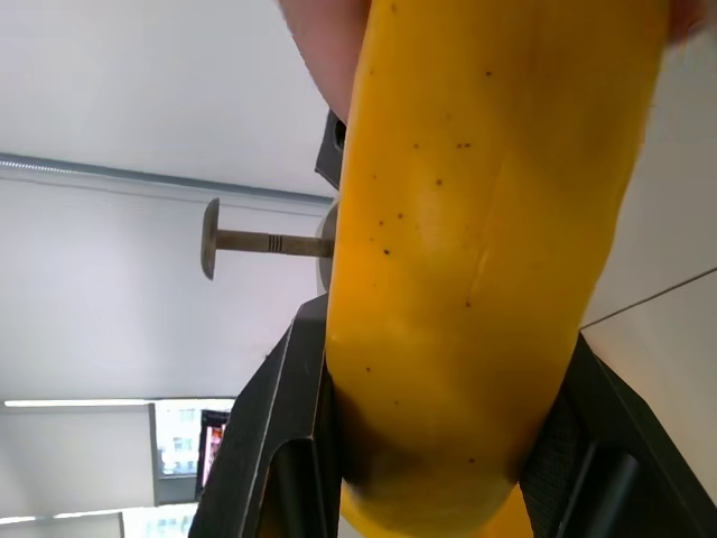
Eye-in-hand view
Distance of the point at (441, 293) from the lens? about 5.6 centimetres
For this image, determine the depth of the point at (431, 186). about 5.4 centimetres
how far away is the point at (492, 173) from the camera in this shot about 5.3 centimetres
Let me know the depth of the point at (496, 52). about 5.1 centimetres
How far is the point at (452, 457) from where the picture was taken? about 6.5 centimetres
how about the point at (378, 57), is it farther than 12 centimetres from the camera no
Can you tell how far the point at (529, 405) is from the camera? about 6.1 centimetres
